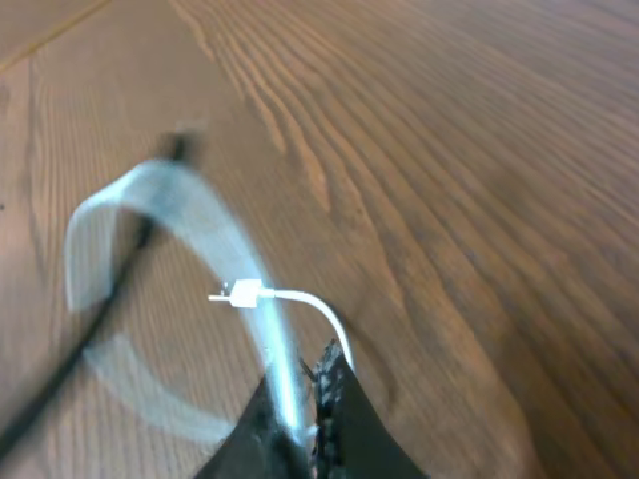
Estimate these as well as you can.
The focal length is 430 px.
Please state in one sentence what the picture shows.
The picture shows a small white zip-tie-like item on a brown wood-grained surface, partly seen behind a blurred, translucent curved strip and dark parts in the foreground.

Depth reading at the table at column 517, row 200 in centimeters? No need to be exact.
20 cm

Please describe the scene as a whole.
The scene is a close view of a brown surface with a pronounced wood grain, on which a small white item with a thin, curved tail is visible. In the foreground, a pale, translucent curved strip and a dark, slender shape appear out of focus. Dark, angular parts are visible at the bottom edge of the image.

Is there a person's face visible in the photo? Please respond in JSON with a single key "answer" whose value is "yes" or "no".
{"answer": "no"}

